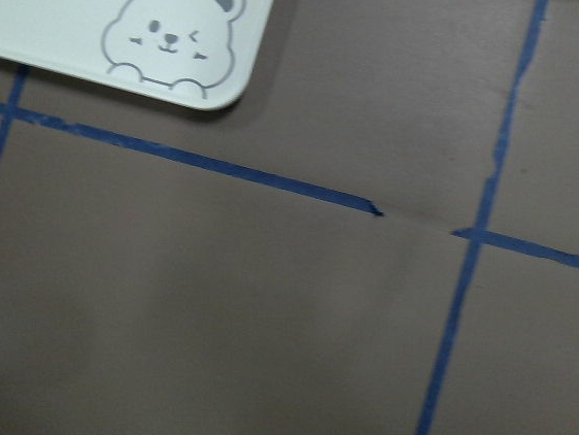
How much distance separates the camera from the point at 167,73?
Answer:
393 mm
Give me the range from the camera to the point at 403,94.
Answer:
377 mm
What's the range from the camera to the point at 327,112?
Answer:
381 mm
Give the depth of the point at 3,171 relative to the camera.
Answer:
401 mm
Looking at this photo, what's the depth of the point at 178,78?
Answer:
392 mm
How much distance separates the camera from the point at 292,258?
Answer:
374 mm
Find out if the point at 548,65 is farther than 200 mm from the camera
Yes or no?
Answer:
Yes
What is the direct line distance between the point at 292,258 and the point at 403,94?
Answer:
157 mm
